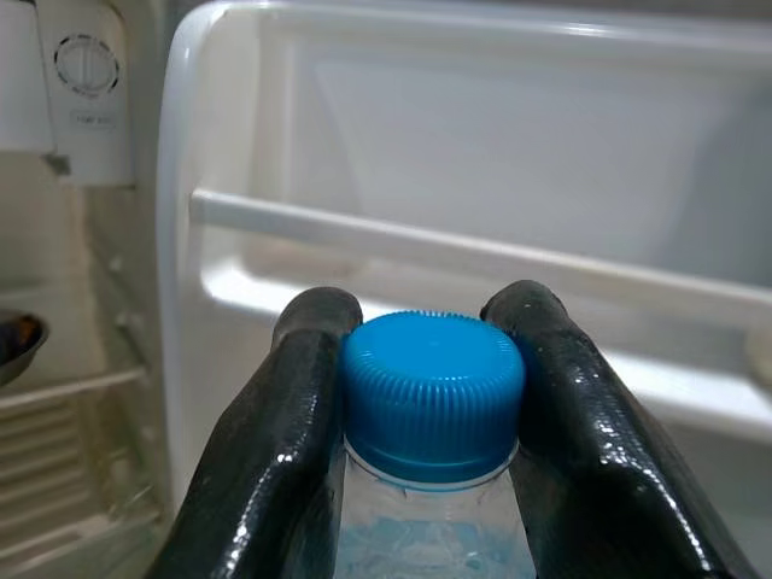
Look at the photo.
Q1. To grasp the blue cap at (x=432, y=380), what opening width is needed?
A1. 25 millimetres

